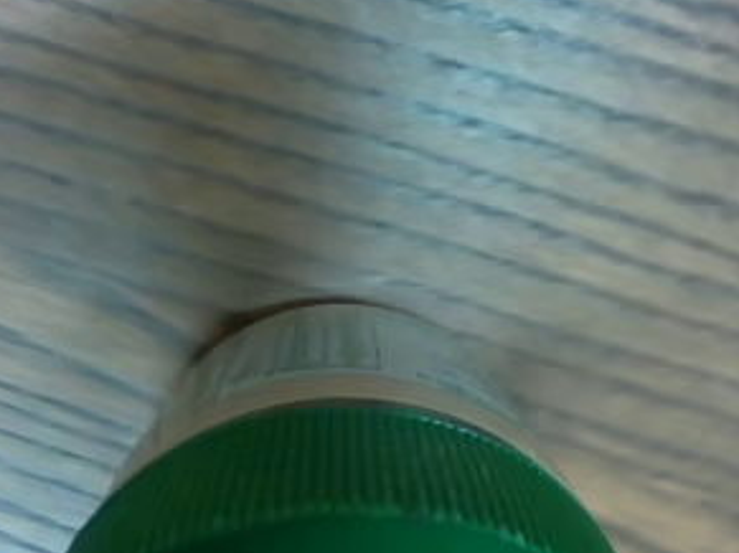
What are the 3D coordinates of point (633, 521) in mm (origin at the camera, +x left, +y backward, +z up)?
(-52, -159, -48)

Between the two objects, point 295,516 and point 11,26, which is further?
point 11,26

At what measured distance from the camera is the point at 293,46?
13.9cm

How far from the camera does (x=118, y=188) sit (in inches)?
5.49

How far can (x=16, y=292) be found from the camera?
0.461ft

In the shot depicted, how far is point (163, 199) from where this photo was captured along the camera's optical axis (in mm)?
141

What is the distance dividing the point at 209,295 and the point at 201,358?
0.038ft

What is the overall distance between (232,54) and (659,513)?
11.8cm

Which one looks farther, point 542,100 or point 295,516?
point 542,100

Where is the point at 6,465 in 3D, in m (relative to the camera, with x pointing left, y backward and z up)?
(0.065, -0.145, -0.034)

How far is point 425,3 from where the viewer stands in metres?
0.14

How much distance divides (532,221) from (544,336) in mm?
21

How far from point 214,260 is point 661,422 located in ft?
0.29

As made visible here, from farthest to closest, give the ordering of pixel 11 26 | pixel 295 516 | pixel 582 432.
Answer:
pixel 582 432 → pixel 11 26 → pixel 295 516

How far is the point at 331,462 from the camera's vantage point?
7.7 centimetres

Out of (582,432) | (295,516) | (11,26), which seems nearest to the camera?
(295,516)

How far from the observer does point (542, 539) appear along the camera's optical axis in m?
0.07

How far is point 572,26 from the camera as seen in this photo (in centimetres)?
14.3

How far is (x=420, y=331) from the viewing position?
144 mm

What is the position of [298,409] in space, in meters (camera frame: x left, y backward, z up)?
(0.008, -0.090, -0.015)

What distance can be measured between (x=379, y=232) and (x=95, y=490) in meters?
0.07

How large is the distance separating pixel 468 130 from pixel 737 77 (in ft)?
0.16
